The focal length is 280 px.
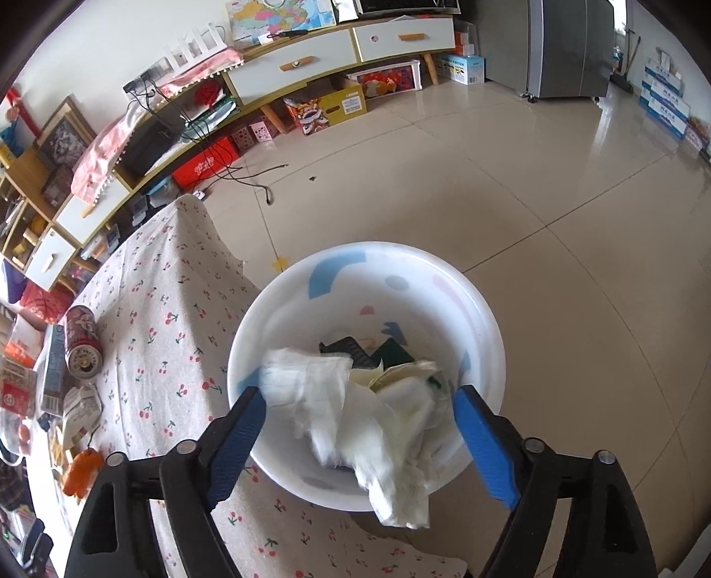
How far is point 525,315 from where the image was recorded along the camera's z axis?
45.1 cm

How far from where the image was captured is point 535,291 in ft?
1.539

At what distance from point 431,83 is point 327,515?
151.1 centimetres

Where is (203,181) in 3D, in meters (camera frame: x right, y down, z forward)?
(-0.626, -0.457, 0.983)

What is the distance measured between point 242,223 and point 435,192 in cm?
53.6

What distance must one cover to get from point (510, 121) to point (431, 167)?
1.583ft

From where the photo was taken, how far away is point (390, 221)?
0.629m

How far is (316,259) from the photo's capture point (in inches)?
8.54

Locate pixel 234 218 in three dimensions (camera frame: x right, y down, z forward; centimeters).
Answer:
(-36.6, -22.1, 78.0)

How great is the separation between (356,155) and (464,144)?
0.338 meters

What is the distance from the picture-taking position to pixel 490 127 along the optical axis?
778 millimetres

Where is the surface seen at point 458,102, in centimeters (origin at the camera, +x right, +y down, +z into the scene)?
(41.4, -78.6, 91.6)

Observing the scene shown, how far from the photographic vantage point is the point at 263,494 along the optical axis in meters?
0.137

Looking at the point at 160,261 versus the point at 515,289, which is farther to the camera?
the point at 515,289

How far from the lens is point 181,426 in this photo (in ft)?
0.529

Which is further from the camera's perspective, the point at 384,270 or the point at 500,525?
the point at 500,525

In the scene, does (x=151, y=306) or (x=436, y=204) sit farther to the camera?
(x=436, y=204)

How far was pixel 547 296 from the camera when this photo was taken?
458 mm

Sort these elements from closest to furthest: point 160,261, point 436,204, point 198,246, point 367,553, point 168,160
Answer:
point 367,553 < point 160,261 < point 198,246 < point 436,204 < point 168,160

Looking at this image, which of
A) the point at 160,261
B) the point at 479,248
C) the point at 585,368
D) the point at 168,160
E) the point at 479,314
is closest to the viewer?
the point at 479,314

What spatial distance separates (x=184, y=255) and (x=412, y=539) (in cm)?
52.1

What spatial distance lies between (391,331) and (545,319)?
1.112 feet

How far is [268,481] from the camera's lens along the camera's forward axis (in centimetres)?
14.7
